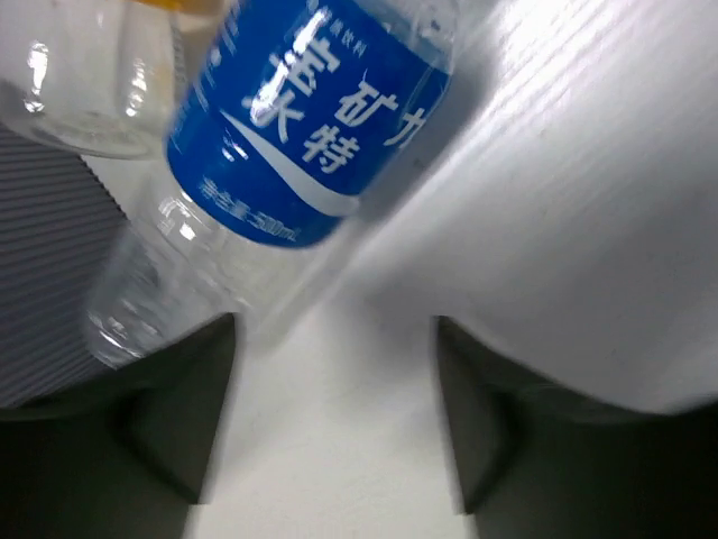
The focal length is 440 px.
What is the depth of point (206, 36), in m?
0.180
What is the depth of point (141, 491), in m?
0.083
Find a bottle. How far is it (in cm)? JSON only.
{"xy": [312, 90], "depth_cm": 10.3}
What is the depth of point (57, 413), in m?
0.065
